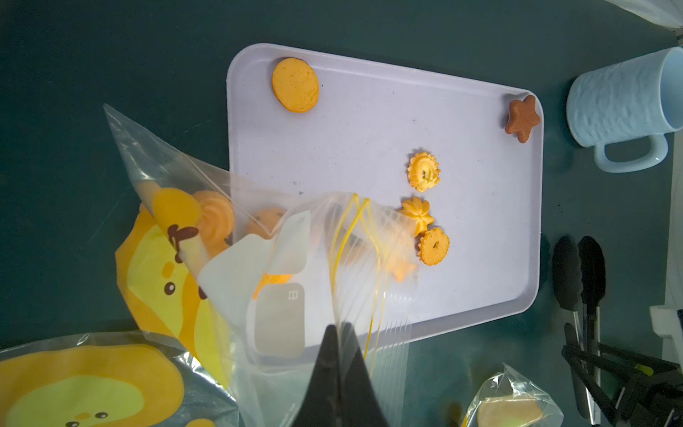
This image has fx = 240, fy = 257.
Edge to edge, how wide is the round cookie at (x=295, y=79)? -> Somewhere near 4.0 cm.
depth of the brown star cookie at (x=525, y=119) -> Somewhere near 29.2 cm.
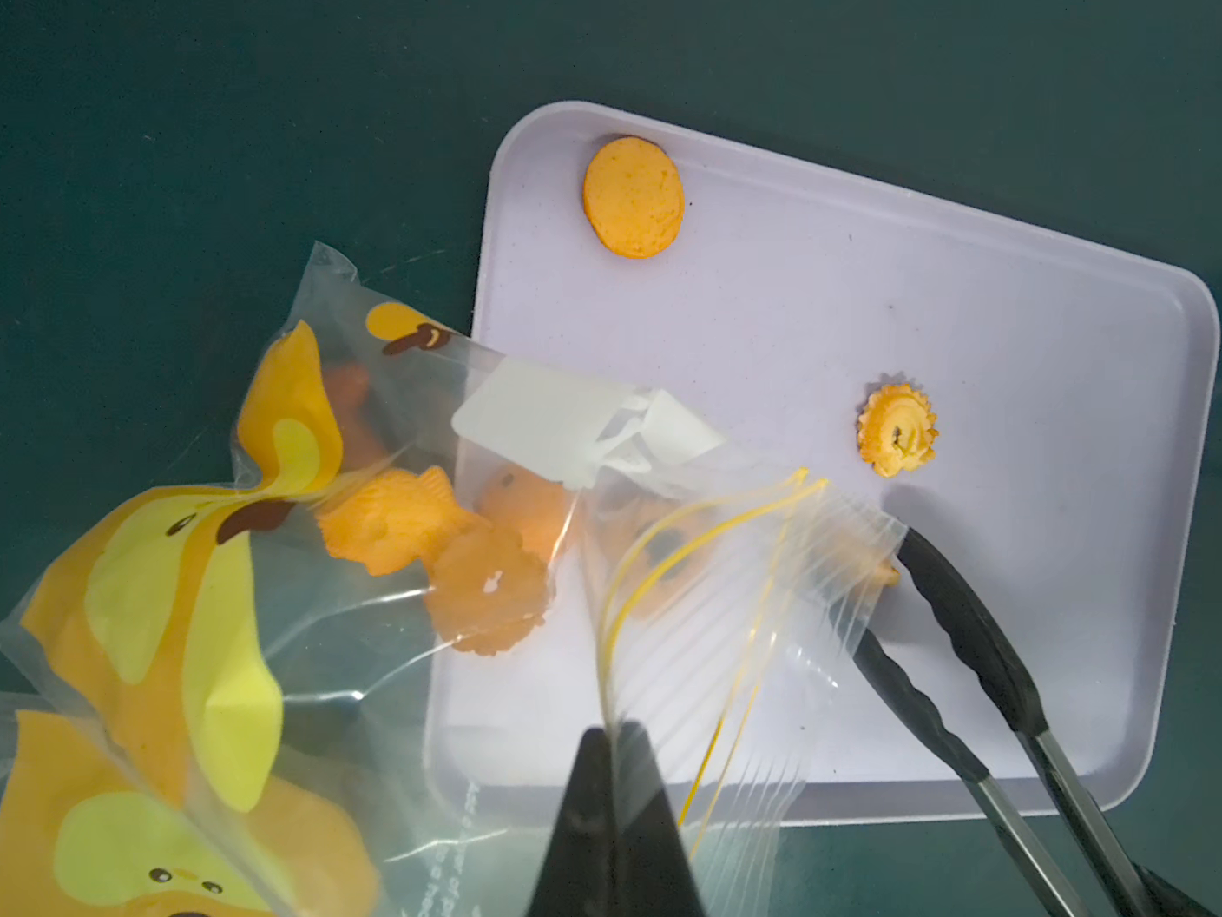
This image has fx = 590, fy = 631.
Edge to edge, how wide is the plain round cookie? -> Somewhere near 4.0 cm.
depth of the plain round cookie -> Somewhere near 22.9 cm.
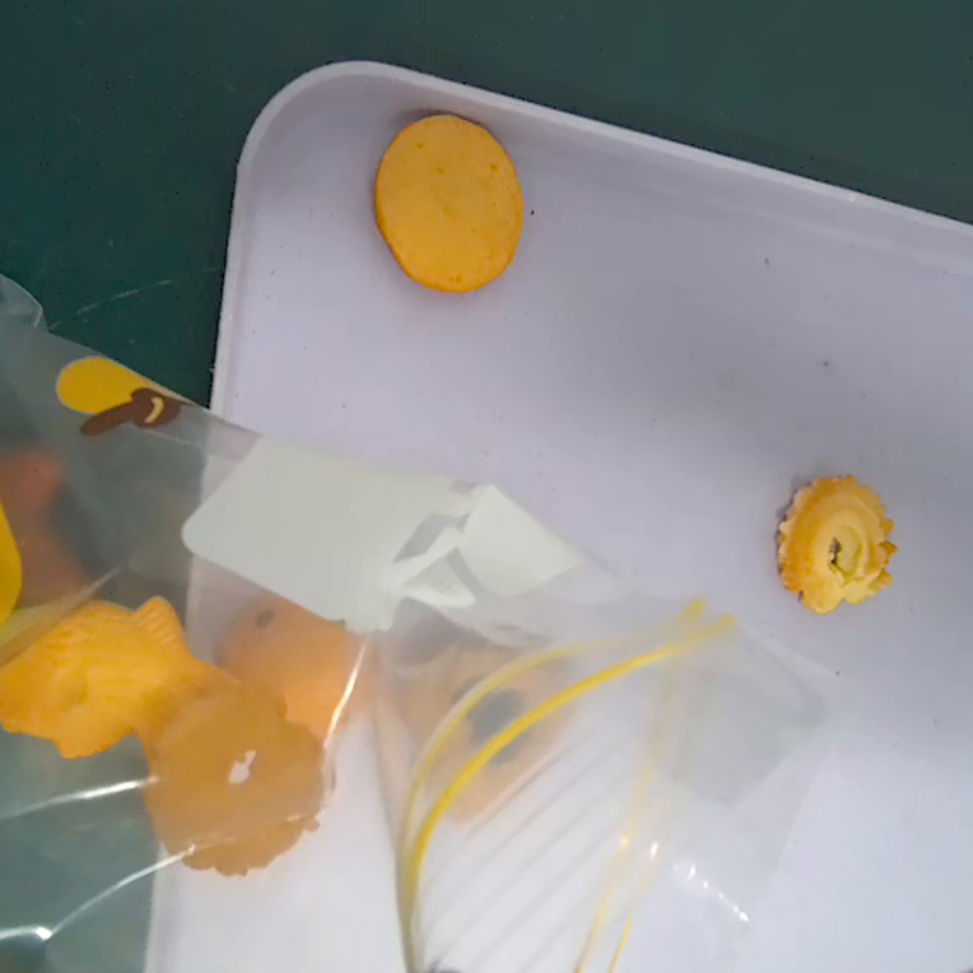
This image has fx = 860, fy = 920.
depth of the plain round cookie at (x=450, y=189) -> Somewhere near 23.0 cm.
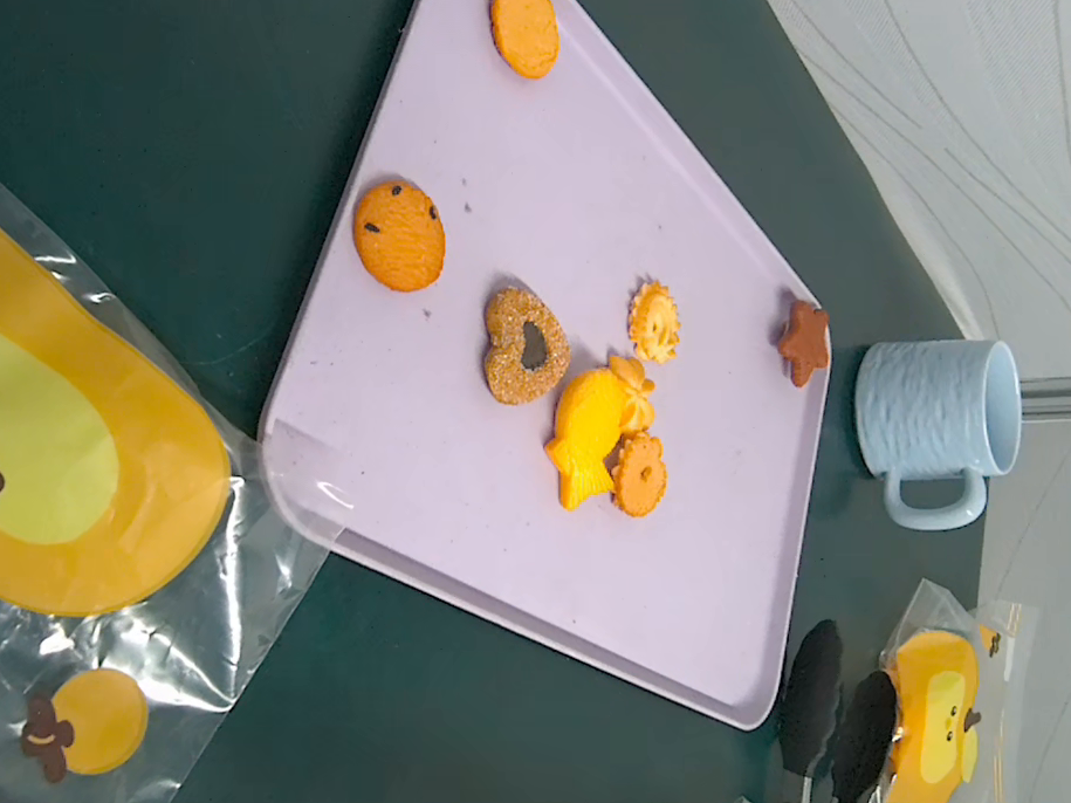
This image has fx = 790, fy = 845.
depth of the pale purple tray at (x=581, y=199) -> Somewhere near 38.8 cm.
